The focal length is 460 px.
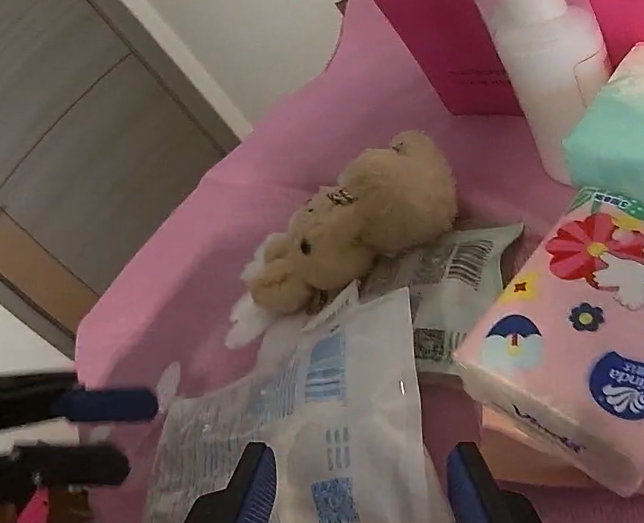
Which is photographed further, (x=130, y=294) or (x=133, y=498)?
(x=130, y=294)

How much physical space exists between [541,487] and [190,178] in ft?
4.717

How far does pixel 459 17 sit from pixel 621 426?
0.669 ft

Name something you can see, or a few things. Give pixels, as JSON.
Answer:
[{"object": "flat clear plastic packets", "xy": [329, 430]}]

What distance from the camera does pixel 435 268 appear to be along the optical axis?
17.6 centimetres

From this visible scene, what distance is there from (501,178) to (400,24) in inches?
4.21

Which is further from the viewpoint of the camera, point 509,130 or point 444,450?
point 509,130

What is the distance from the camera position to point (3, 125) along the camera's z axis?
3.521ft

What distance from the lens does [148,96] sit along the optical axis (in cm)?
128.0

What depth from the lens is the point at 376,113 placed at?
345 mm

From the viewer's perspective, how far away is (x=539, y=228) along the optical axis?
168 mm

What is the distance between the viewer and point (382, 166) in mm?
173

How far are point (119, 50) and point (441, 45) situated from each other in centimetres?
130.3

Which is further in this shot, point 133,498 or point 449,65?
point 449,65

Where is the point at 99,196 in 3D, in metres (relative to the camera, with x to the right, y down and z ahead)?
(-0.680, -0.220, 1.280)

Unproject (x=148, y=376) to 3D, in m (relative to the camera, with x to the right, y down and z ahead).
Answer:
(-0.115, 0.071, 0.277)

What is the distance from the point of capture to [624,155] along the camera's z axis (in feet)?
0.340

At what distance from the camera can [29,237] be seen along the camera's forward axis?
1179mm
